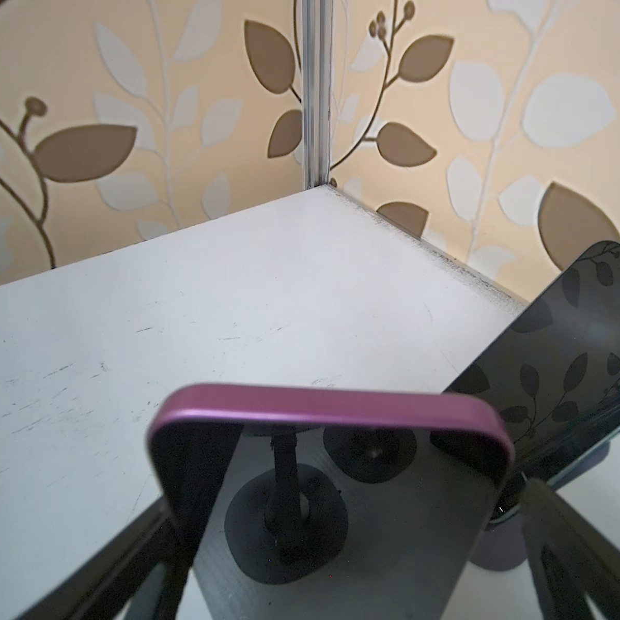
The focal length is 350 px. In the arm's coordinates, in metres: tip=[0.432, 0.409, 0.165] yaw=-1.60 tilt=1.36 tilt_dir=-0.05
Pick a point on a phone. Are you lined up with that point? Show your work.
Phone: pixel (337, 484)
Where the gripper would land if lowered vertically: (357, 498)
Offset right in the image ≈ -0.007 m
Offset up in the image ≈ -0.008 m (as if seen from straight overhead; perspective puts the point's pixel above the landing spot)
Image right, in the arm's axes = (cos(yaw), sin(yaw)) = (cos(-1.60), sin(-1.60)) = (-0.029, -1.000)
Image up, in the arm's axes = (-sin(yaw), cos(yaw)) = (1.000, -0.029)
Move = offset right * image right + offset up * image up = -0.007 * (-0.029, -1.000) + (-0.008) * (1.000, -0.029) = (-0.008, 0.007) m
New position = tip + move = (0.432, 0.409) + (-0.008, 0.007) = (0.424, 0.416) m
Distance to move = sqrt((-0.008)^2 + 0.007^2) = 0.011 m
Lined up (within 0.02 m)? 0.011 < 0.02, so yes
